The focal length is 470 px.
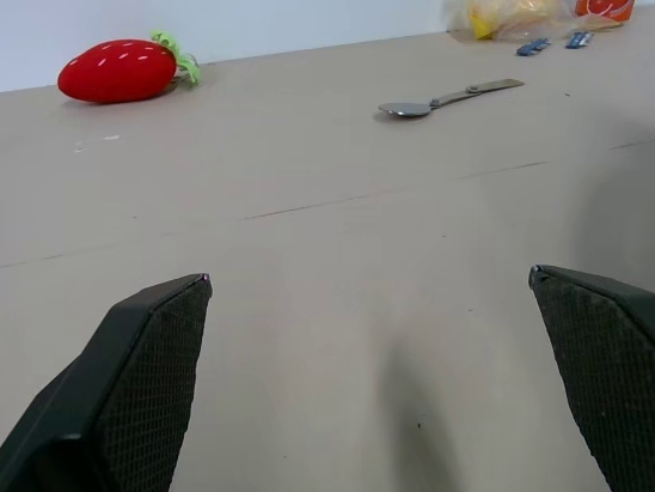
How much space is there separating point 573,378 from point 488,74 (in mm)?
418

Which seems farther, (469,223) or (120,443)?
(469,223)

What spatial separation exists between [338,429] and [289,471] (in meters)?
0.020

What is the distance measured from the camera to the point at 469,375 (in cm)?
16.0

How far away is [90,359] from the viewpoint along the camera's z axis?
0.213ft

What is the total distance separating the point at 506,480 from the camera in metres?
0.128

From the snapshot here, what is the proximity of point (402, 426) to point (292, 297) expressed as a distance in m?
0.075

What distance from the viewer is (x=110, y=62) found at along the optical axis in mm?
448

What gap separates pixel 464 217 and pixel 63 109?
17.25 inches

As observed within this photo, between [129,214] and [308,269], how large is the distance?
0.131 metres

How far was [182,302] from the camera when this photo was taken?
0.284 feet

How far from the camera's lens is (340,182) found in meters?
0.287

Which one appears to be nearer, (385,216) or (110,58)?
(385,216)

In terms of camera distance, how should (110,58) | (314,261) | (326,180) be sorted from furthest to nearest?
(110,58) → (326,180) → (314,261)

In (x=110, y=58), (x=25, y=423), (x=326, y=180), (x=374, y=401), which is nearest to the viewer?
(x=25, y=423)

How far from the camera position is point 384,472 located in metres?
0.134

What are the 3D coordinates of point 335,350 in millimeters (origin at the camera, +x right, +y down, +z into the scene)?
(3, 39, 174)

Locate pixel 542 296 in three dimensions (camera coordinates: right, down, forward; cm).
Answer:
(4.5, 1.1, 9.9)

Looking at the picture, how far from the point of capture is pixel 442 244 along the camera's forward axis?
0.223 meters

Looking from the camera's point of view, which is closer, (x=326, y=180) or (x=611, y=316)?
(x=611, y=316)

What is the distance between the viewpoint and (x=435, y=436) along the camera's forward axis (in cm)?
14.2

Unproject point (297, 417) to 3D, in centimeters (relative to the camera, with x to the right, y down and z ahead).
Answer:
(-1.0, 5.5, 15.0)

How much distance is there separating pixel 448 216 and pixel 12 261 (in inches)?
9.22
